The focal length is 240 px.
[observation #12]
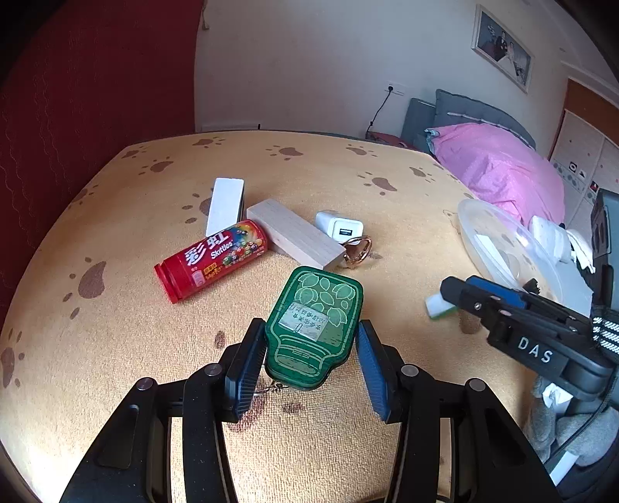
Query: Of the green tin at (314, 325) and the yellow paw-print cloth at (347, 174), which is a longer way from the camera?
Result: The more distant is the yellow paw-print cloth.
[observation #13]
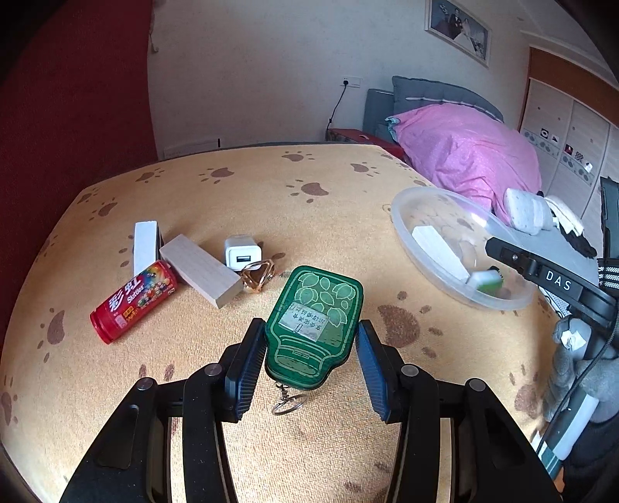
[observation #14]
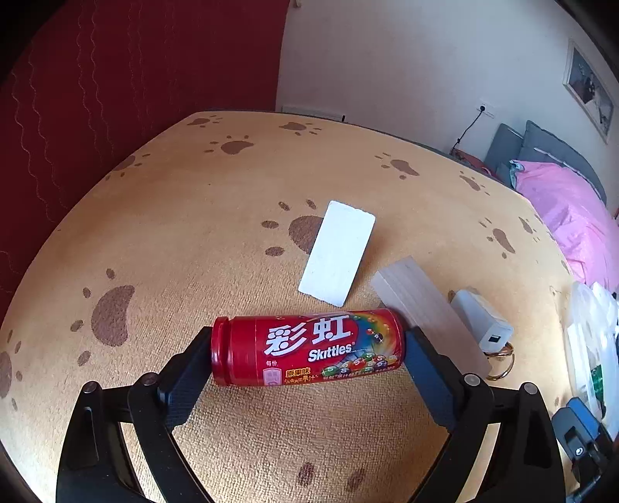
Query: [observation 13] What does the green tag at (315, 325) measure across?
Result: It measures about 41 millimetres.
